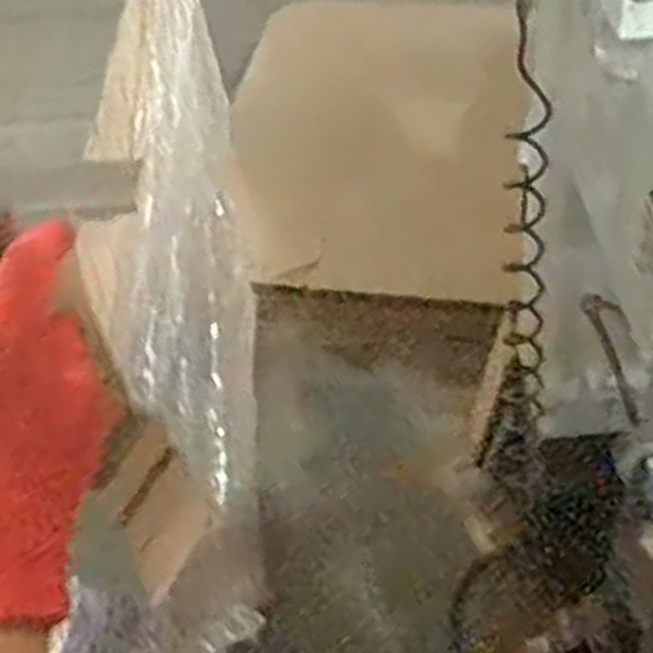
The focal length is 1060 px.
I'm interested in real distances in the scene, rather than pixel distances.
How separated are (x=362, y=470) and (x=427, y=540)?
176mm

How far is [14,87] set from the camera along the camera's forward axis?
1.121 metres

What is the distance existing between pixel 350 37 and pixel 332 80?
0.115m

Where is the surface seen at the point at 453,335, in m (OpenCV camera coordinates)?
(0.245, 0.015, 2.026)

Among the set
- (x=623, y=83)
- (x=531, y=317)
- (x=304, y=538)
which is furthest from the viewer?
(x=304, y=538)

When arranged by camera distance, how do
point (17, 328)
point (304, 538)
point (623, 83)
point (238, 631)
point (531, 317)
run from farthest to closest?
point (304, 538) → point (531, 317) → point (238, 631) → point (623, 83) → point (17, 328)

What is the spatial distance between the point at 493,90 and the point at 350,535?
0.952 meters

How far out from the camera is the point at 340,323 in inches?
81.25

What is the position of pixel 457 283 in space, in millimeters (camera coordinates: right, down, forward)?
(309, -102, 2465)

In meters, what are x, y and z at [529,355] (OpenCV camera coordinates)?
(0.304, 0.043, 1.574)

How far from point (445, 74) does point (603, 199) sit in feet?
3.912

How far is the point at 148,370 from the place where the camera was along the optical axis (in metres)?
1.146

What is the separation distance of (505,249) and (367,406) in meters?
0.563

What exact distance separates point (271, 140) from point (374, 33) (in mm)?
390

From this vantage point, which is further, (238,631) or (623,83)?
(238,631)

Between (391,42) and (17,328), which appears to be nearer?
(17,328)

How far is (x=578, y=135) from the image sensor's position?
3.856 ft

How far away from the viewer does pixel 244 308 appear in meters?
1.964

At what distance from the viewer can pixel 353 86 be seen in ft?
7.734

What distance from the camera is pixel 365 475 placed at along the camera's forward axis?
2.019 m

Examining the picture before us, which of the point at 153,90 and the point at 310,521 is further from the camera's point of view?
the point at 310,521

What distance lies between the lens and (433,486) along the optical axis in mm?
2005

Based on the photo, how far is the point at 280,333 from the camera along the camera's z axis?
6.779 ft
